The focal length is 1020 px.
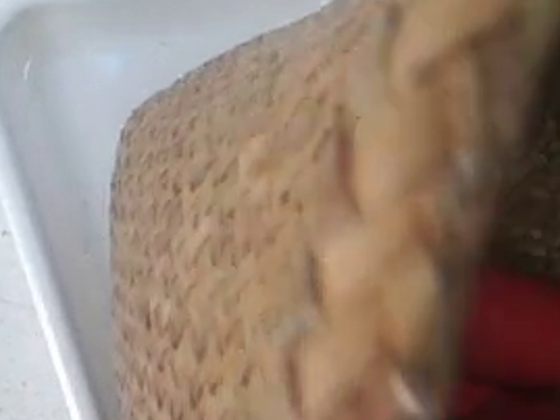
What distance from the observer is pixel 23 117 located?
33.4cm

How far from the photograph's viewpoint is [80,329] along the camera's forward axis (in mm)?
319

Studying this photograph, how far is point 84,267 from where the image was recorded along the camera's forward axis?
1.070 ft

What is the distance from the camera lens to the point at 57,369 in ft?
1.039

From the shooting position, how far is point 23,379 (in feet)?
1.031
